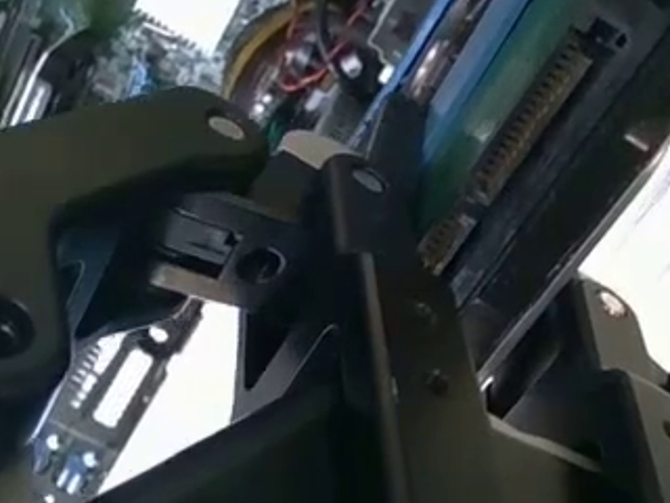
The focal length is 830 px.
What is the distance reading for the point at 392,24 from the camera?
284 millimetres

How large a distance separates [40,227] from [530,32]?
0.07 meters

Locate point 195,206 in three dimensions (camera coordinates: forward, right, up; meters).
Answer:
(0.104, -0.017, 0.006)

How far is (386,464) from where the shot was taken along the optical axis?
0.239ft

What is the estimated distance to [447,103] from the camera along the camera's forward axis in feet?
0.45

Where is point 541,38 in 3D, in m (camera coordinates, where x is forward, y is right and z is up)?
(0.114, 0.029, 0.030)

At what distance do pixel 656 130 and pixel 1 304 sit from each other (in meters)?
0.08

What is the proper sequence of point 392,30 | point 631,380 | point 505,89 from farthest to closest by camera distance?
point 392,30 > point 505,89 > point 631,380

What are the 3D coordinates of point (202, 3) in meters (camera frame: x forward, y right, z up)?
(0.420, -0.066, 0.125)

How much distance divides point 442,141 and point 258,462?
0.233ft

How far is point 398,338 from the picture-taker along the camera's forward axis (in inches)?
3.40

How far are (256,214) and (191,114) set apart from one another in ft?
0.05

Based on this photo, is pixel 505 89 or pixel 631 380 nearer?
pixel 631 380

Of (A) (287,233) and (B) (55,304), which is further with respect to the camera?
(A) (287,233)

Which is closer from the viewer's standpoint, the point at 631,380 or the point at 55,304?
the point at 55,304

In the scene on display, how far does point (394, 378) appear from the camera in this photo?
8.1 cm

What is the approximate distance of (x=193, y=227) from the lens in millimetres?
106

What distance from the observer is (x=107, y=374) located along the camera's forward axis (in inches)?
18.72

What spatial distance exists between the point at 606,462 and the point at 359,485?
1.33 inches

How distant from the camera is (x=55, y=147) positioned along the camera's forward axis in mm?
94

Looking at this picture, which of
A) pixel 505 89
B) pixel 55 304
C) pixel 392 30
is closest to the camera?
pixel 55 304

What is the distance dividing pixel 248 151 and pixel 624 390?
0.182 ft

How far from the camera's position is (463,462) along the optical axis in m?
0.07
